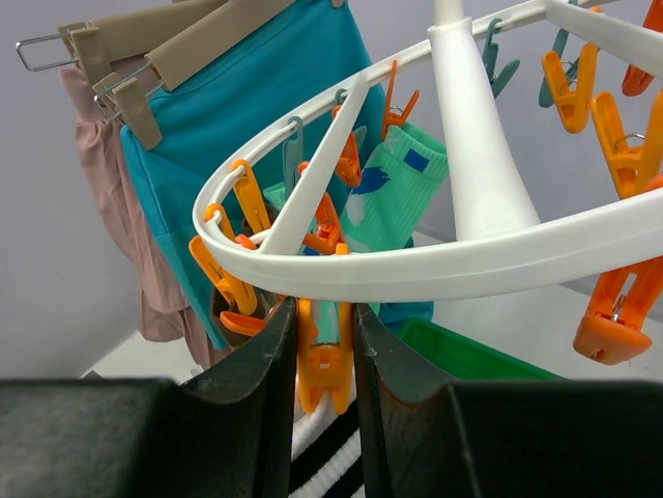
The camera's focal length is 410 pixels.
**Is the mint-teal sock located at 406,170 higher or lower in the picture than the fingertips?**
higher

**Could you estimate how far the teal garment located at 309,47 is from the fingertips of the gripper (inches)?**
14.1 inches

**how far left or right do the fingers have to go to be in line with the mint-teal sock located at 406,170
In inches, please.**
3.2 inches to the right

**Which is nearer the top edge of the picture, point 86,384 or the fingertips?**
the fingertips

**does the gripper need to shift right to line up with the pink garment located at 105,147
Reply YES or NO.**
NO

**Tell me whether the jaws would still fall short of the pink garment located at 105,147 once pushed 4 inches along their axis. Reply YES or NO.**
YES

